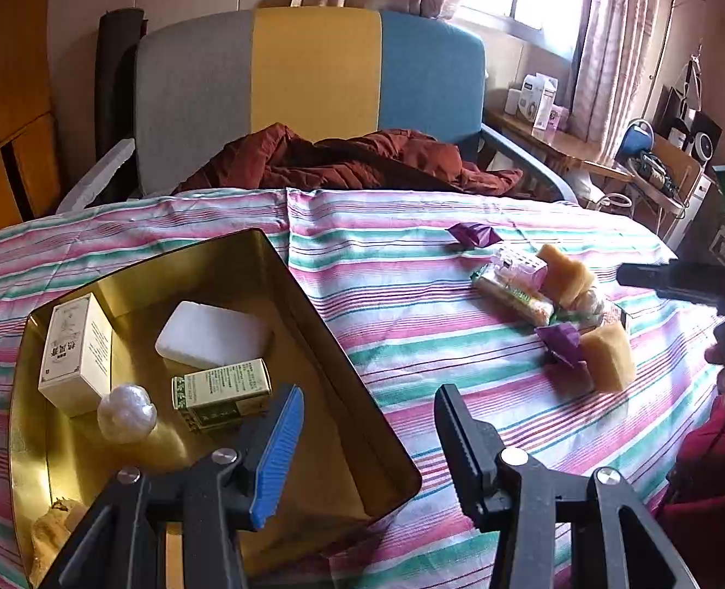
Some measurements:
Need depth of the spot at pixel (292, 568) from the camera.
about 15 centimeters
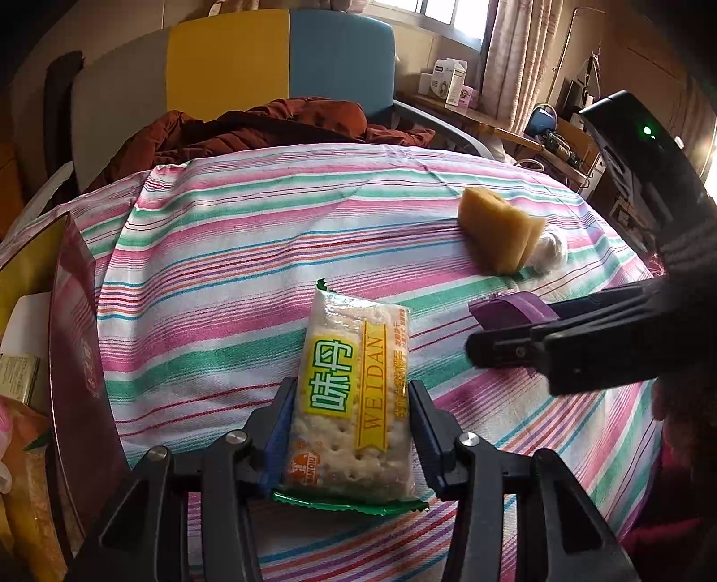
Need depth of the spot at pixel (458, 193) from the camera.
about 30 centimeters
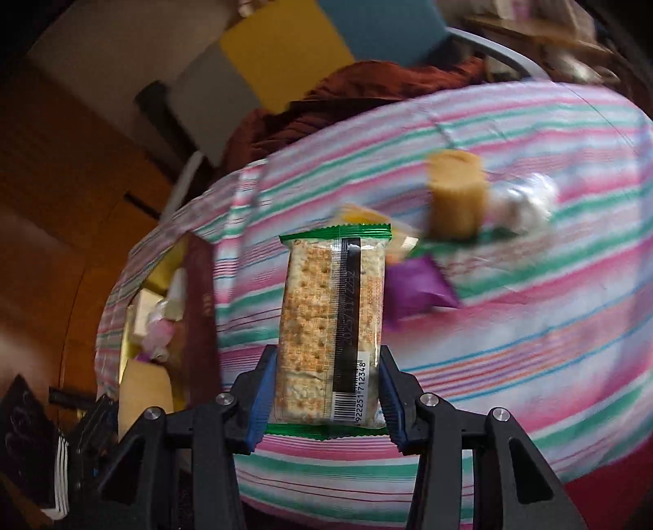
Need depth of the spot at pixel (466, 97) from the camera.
about 27 centimeters
